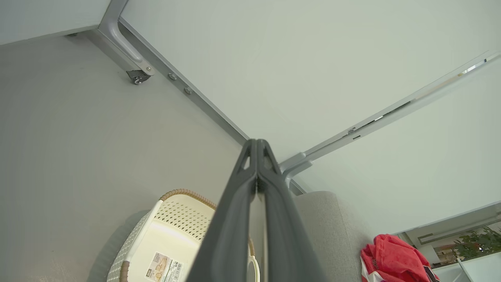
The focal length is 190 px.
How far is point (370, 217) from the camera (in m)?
1.21
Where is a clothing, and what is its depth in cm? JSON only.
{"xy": [391, 254], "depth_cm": 49.8}
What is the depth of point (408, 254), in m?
0.49
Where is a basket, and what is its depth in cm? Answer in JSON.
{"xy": [172, 219], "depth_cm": 49.8}
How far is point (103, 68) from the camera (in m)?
0.61
